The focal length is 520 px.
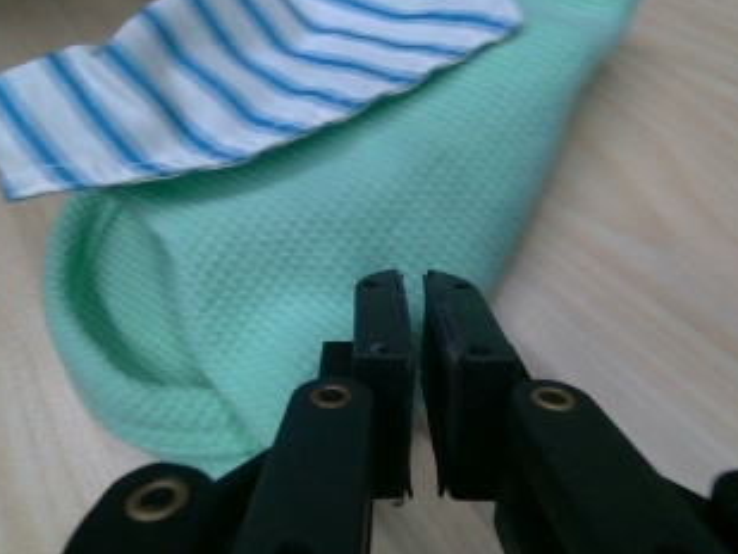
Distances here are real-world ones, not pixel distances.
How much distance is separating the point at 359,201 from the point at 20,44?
0.173m

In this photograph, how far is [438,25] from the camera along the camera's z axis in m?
0.166

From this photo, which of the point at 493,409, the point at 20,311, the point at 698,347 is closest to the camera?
the point at 493,409

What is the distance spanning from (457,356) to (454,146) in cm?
8.2

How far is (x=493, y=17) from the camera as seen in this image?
0.162 m

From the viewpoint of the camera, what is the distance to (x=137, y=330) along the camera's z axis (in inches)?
4.62

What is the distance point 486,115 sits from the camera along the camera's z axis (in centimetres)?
14.4

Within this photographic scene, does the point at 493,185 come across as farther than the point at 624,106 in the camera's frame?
No

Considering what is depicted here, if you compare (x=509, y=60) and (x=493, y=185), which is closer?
(x=493, y=185)

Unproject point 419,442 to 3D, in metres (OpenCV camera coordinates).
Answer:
(0.010, 0.033, 0.103)

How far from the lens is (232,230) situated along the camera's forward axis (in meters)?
0.124

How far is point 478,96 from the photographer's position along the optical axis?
148 millimetres

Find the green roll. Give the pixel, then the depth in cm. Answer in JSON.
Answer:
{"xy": [333, 263], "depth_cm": 10.9}

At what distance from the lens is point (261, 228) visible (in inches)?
4.86

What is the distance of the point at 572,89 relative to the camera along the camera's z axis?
0.150 metres

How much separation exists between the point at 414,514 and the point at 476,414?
0.054 metres

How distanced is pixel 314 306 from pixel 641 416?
79 mm

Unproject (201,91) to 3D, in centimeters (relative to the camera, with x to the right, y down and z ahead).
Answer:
(-5.2, -5.8, 16.0)
